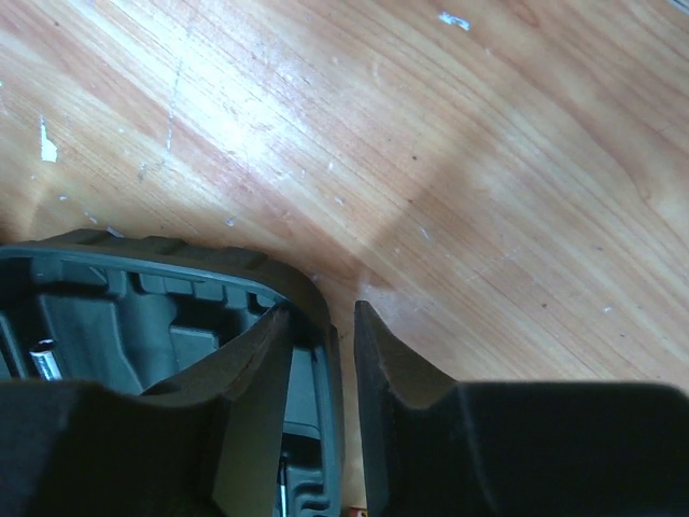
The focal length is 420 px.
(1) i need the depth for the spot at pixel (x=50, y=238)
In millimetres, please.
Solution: Approximately 168mm.
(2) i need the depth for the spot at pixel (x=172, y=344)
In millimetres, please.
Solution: Approximately 171mm.
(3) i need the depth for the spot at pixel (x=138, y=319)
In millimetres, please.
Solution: Approximately 175mm.
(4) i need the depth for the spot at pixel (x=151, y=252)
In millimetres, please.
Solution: Approximately 157mm.
